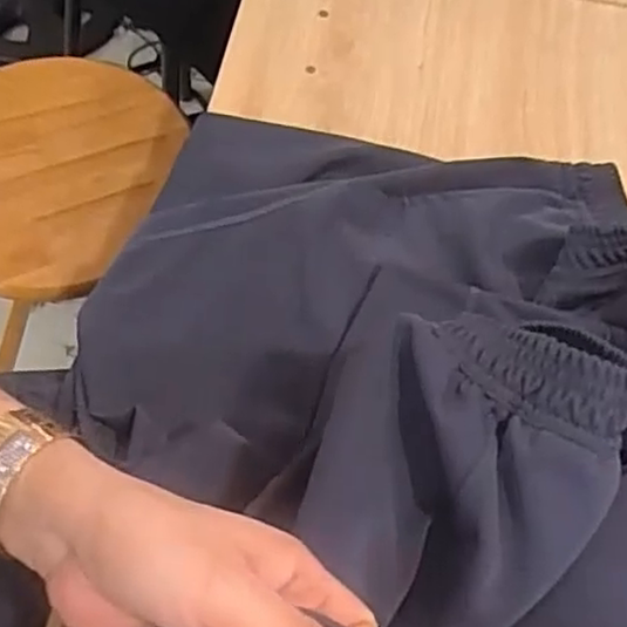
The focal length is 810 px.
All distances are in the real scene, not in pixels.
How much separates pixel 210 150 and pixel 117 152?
0.23 metres

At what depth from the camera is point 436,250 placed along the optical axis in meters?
0.54

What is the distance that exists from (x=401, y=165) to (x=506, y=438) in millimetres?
277

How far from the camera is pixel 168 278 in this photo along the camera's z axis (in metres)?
0.53

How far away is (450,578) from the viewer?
34.5cm

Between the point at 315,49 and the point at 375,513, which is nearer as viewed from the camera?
the point at 375,513

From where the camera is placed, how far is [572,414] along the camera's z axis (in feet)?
1.15

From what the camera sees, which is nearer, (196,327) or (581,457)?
(581,457)

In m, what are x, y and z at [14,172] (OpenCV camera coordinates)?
(-0.287, -0.136, 0.749)

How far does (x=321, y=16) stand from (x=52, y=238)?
311mm

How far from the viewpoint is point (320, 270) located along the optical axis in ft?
1.77

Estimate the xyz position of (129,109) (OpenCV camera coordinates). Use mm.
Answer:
(-185, -206, 787)

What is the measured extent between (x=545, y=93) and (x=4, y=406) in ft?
1.68

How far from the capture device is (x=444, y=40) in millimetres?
667

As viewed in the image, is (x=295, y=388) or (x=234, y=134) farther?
(x=234, y=134)

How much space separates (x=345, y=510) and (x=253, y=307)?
0.642 feet

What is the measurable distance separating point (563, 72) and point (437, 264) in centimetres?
25.1

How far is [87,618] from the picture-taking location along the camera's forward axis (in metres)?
0.30

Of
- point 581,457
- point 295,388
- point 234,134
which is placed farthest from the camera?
point 234,134

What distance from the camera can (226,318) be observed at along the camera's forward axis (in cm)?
52.6

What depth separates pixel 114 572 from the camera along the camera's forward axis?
276 mm

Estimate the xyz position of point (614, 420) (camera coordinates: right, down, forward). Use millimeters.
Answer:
(123, 42, 351)

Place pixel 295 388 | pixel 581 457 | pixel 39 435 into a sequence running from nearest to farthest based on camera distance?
pixel 39 435 → pixel 581 457 → pixel 295 388
